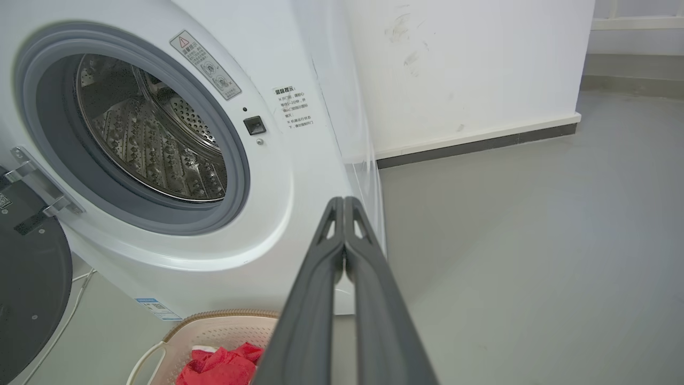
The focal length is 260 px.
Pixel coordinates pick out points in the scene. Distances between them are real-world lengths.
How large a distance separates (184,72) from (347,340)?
0.551 m

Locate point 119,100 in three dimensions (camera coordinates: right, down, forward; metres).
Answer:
(-0.508, -0.203, 0.590)

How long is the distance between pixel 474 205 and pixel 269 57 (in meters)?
0.698

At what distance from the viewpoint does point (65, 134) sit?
0.409 m

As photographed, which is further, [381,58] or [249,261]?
[381,58]

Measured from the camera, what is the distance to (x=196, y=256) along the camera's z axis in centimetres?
51.8

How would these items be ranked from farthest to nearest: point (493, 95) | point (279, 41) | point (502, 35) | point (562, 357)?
1. point (493, 95)
2. point (502, 35)
3. point (562, 357)
4. point (279, 41)

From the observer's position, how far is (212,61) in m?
0.288

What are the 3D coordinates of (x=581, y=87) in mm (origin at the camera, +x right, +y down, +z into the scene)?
(1024, -430, 1067)

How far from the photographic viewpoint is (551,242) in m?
0.598

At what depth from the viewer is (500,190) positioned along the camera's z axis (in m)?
0.770

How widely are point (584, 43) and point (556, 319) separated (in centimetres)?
74.0

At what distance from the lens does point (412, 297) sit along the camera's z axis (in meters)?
0.596

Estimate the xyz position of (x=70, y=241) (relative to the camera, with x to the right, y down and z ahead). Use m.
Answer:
(-0.532, 0.104, 0.496)

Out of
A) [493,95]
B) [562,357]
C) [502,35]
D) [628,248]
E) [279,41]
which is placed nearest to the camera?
[279,41]

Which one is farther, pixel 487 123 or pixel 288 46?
pixel 487 123

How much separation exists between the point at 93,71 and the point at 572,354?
1.007 meters

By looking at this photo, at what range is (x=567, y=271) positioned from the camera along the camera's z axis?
538 millimetres

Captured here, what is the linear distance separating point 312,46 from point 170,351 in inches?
24.13

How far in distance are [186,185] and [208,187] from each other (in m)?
0.055

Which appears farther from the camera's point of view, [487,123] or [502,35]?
[487,123]

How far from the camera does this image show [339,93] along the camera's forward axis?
387 millimetres

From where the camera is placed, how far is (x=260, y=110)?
31.8 cm
